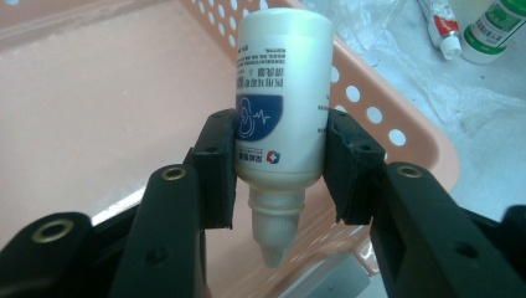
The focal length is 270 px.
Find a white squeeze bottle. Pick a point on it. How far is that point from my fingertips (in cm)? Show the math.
Where the fingertips would meet: at (275, 137), depth ≈ 10.8 cm
White squeeze bottle: at (285, 34), depth ≈ 8.3 cm
Ahead = object depth − fingertip depth = 8.3 − 10.8 = -2.5 cm
Right of the fingertips ≈ 0.2 cm
Down from the fingertips ≈ -3.1 cm
Total distance = √(ahead² + right² + down²) = √((-2.5)² + 0.2² + (-3.1)²) = 4.0 cm
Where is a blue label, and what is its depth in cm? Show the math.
Position in the image: (258, 108)
Opposite edges: (259, 94), (259, 139)
Span in pixels = 139 − 94 = 45 px
True span ≈ 1.4 cm
Depth = focal length × true span ÷ span in pixels = 270 × 1.4 ÷ 45 = 8.4 cm
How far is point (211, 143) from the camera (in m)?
0.081
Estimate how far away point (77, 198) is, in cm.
16.4
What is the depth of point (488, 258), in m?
0.047
